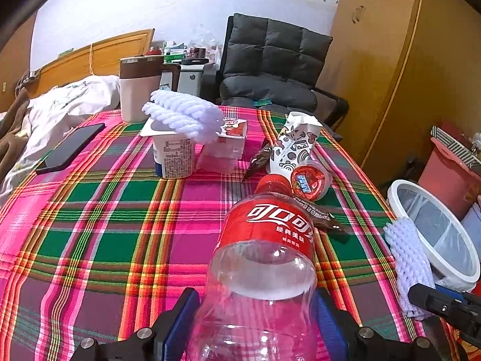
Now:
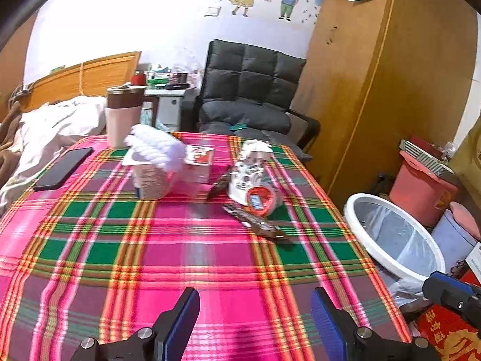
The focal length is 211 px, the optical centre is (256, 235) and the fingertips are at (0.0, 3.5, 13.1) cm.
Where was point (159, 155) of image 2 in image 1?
[187, 122]
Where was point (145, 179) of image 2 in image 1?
[168, 153]
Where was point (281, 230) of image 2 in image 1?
[334, 218]
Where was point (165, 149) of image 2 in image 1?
[196, 114]
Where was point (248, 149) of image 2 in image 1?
[294, 121]
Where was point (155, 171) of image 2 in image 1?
[180, 143]
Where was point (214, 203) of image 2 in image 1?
[253, 183]
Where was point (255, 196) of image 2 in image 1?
[301, 176]
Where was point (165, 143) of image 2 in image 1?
[196, 107]
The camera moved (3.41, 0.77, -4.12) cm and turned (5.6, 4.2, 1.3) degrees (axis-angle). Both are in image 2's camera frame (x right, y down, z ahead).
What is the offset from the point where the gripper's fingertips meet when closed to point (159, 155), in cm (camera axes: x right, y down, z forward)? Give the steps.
Match in image 1: (187, 122)
Lens distortion: too large to triangulate
Depth ≈ 19.6 cm
Right of the camera ≈ -10.4 cm
Down from the camera ≈ -8.6 cm
Offset = (right, down, depth) - fingertips = (-10.4, -8.6, 19.6) - (0.0, 3.5, 13.1) = (-10.4, -12.1, 6.5) cm
Would closing now pinch that exact spot? no
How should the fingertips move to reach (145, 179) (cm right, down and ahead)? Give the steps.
Match in image 1: (168, 153)
Lens distortion: too large to triangulate
Depth ≈ 22.9 cm
Right of the camera ≈ -13.8 cm
Down from the camera ≈ -6.9 cm
Offset = (right, down, depth) - fingertips = (-13.8, -6.9, 22.9) - (0.0, 3.5, 13.1) = (-13.8, -10.4, 9.8) cm
Would closing now pinch that exact spot? no
